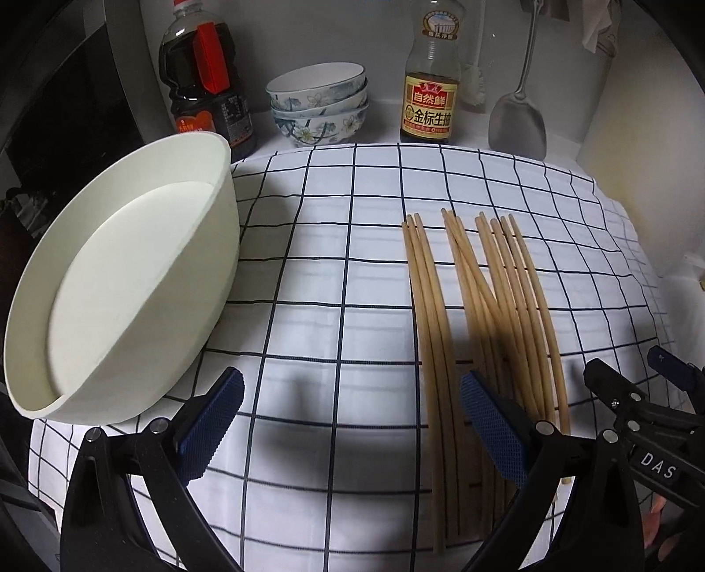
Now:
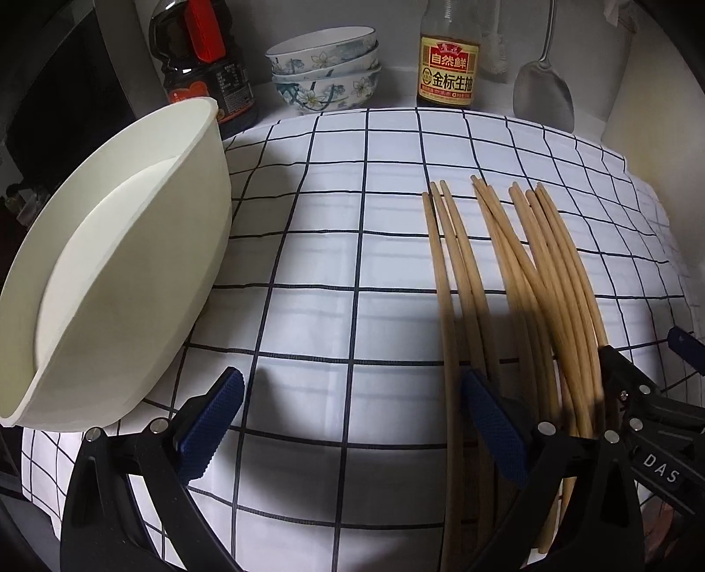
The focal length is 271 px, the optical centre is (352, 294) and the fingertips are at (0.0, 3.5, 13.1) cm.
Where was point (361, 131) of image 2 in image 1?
[349, 166]
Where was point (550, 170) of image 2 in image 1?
[517, 198]
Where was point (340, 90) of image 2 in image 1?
[331, 127]
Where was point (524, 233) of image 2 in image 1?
[485, 258]
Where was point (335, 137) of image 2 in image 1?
[327, 172]
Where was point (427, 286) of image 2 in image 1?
[401, 303]
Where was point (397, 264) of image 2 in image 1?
[378, 285]
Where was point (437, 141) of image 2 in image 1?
[415, 176]
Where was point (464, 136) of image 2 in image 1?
[439, 170]
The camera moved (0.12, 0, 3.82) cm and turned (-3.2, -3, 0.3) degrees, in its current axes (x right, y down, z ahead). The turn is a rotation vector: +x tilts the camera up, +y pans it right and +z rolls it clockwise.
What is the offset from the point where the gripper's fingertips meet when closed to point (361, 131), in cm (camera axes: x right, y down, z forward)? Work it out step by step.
Same point in image 1: (349, 166)
Lens distortion: too large to triangulate
Depth by eye ≈ 20.6 cm
Right of the camera ≈ 0.7 cm
Down from the camera ≈ -14.3 cm
Offset = (right, down, depth) − fingertips = (0.7, -14.3, 20.6) − (0.0, 3.5, 13.1) = (0.7, -17.8, 7.5) cm
Between the fingers? no
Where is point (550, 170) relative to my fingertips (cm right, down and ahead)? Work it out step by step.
Same point in image 1: (517, 198)
Lens distortion: too large to triangulate
Depth by eye ≈ 18.6 cm
Right of the camera ≈ 18.8 cm
Down from the camera ≈ -11.8 cm
Offset = (right, down, depth) − fingertips = (18.8, -11.8, 18.6) − (0.0, 3.5, 13.1) = (18.8, -15.3, 5.5) cm
Between the fingers? no
